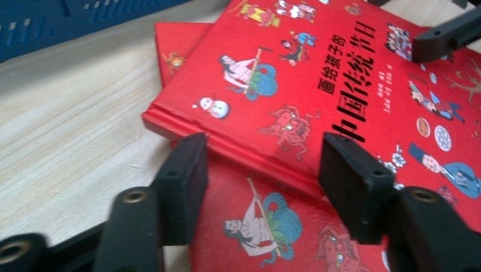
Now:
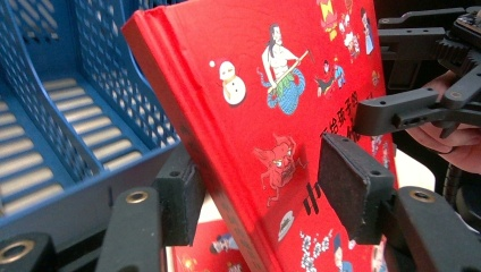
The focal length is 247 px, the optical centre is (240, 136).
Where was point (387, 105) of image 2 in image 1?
moved
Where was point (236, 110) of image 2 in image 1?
moved
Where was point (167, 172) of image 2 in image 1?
on the gripper
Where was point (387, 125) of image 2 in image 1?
moved
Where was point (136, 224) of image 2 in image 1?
on the gripper
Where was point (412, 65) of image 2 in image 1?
out of view
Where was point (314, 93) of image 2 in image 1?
moved
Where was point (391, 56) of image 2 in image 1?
out of view
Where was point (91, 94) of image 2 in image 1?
out of view
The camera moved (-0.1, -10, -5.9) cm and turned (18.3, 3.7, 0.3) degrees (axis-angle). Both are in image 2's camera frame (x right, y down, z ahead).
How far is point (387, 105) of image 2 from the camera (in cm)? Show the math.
Same point in image 1: it moved, so can't triangulate
Estimated depth ≈ 13.2 cm
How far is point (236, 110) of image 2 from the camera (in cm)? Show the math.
Same point in image 1: it moved, so can't triangulate
Estimated depth ≈ 7.6 cm
